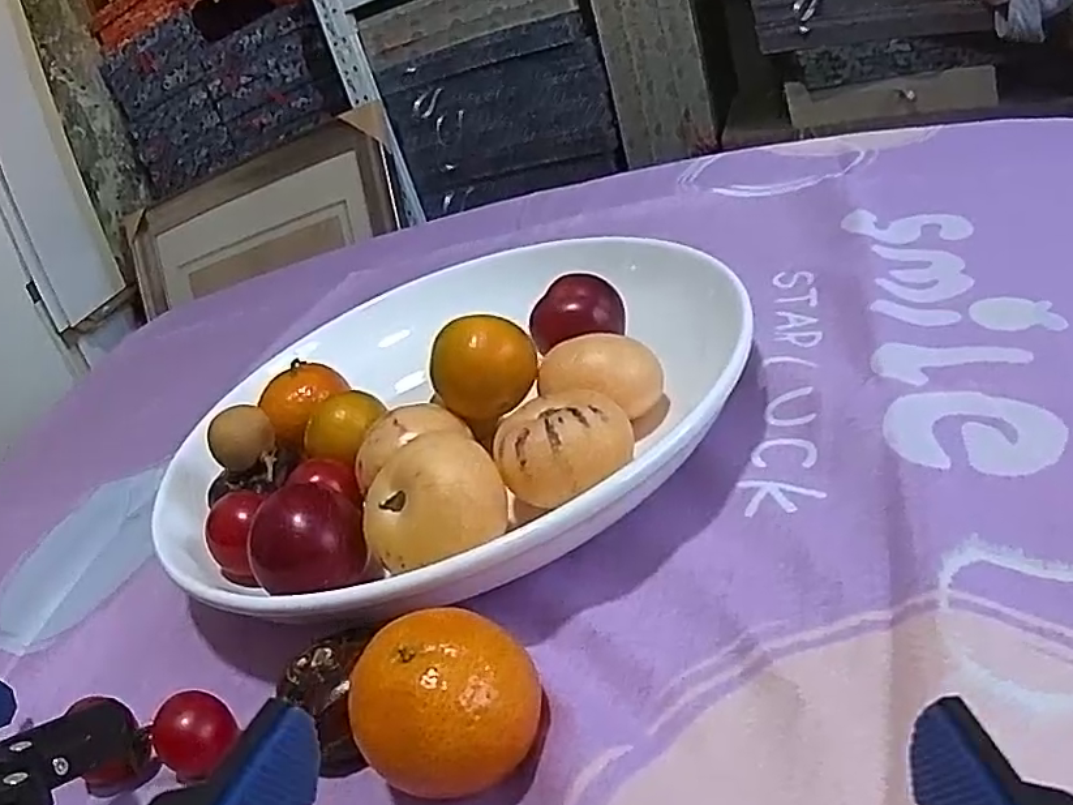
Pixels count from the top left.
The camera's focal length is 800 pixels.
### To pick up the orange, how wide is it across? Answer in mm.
47 millimeters

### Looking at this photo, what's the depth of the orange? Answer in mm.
174 millimeters

